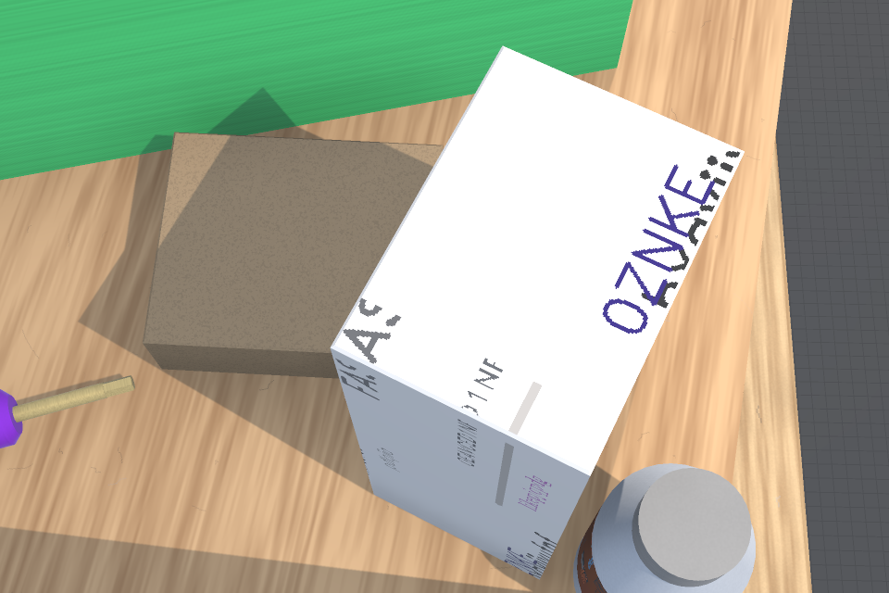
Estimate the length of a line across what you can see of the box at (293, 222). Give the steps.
Actual span ~ 8.5 cm
Endpoints: (285, 375), (298, 138)
Span in the image = sqrt((298 - 285)**2 + (375 - 138)**2) = 237 px
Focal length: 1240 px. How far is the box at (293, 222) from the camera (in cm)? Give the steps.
Depth = focal length * actual span / span in the image = 1240 * 8.5 / 237 = 44.5 cm
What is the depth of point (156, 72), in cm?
43.0
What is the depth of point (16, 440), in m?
0.432
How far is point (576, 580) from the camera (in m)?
0.414
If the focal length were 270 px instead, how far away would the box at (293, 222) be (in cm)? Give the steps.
Depth = focal length * actual span / span in the image = 270 * 8.5 / 237 = 9.7 cm
